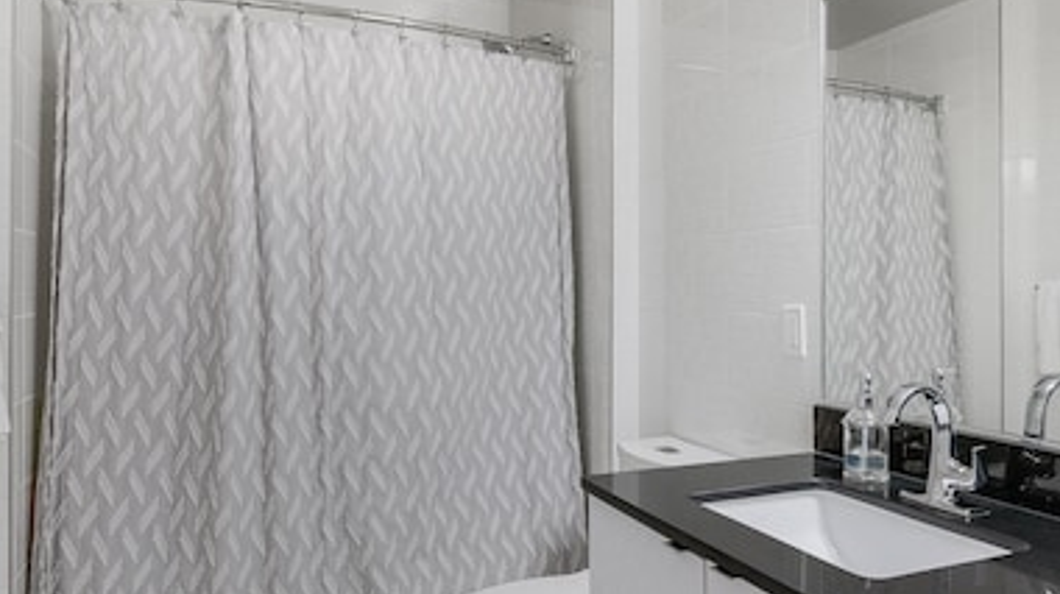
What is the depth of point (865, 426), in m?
1.470
